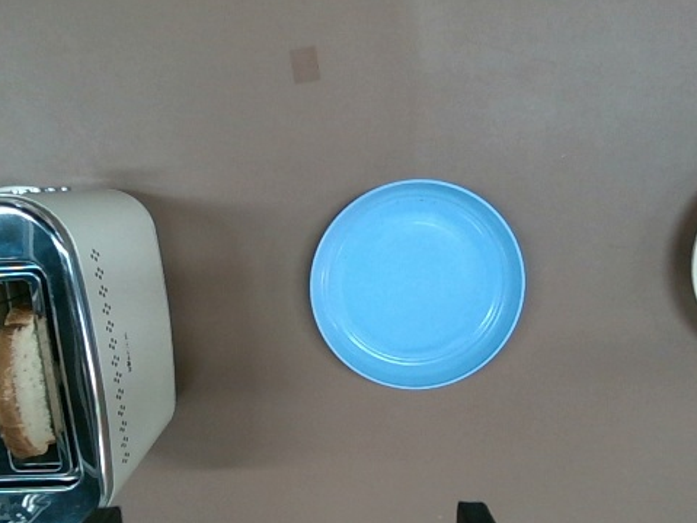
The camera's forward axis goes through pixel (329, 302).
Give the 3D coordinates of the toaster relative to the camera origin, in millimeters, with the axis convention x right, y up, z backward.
(-171, 32, -368)
